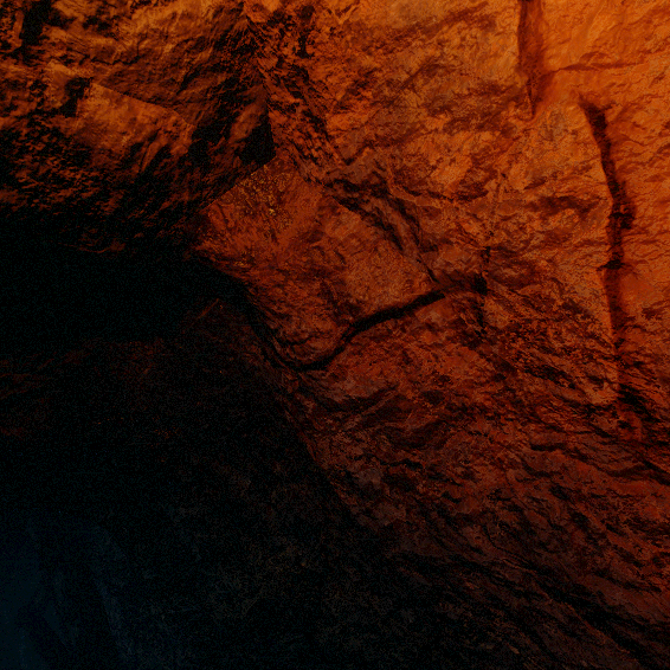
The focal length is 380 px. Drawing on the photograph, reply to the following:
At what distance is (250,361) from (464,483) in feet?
5.35

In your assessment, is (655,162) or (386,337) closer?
(655,162)

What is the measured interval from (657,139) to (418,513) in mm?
1968

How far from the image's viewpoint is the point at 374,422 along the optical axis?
85.2 inches

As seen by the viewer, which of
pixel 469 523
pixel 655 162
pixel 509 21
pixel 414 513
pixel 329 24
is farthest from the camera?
pixel 414 513

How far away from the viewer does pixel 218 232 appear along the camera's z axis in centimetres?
211

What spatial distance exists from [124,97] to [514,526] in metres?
2.56

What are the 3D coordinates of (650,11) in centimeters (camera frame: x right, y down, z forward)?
(100, -103, 116)

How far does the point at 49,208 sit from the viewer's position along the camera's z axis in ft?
5.46

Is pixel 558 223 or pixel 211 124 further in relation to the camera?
pixel 211 124

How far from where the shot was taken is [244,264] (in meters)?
2.17

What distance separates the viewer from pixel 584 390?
56.2 inches

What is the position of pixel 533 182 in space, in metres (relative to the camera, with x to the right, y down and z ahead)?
(0.75, -0.58, 1.40)

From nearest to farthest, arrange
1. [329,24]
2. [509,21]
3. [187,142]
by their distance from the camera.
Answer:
[509,21] → [329,24] → [187,142]

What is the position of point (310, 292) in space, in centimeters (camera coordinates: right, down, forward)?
(-14, -25, 222)

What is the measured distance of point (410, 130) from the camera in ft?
5.51

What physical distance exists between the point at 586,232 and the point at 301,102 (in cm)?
144

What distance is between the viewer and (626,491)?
1.40m

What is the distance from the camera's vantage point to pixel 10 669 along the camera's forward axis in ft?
20.6

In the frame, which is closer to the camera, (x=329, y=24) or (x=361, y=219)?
(x=329, y=24)

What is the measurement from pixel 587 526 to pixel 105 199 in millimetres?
2509

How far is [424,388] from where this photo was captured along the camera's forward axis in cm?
190

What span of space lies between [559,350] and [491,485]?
766mm
